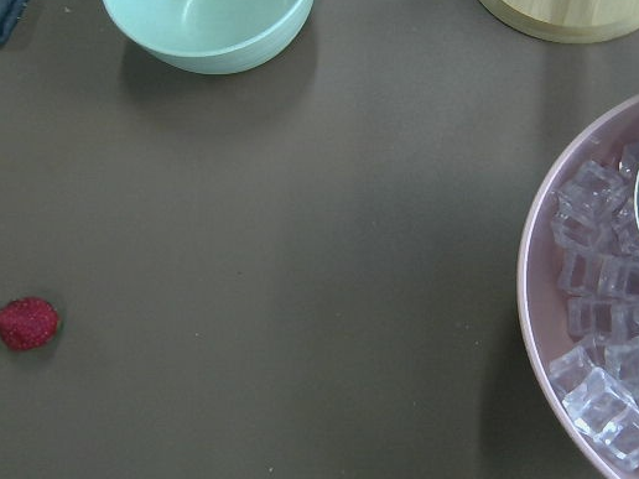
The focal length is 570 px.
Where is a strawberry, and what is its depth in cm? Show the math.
Location: (25, 324)
Opposite edges: (15, 300), (40, 346)
Span in pixels = sqrt((40 - 15)**2 + (346 - 300)**2) = 52 px
Actual span ~ 3.0 cm
Distance from the camera = focal length * actual span / span in pixels = 570 * 3.0 / 52 = 32.9 cm
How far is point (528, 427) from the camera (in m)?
0.315
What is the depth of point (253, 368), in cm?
33.4
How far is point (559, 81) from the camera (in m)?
0.369
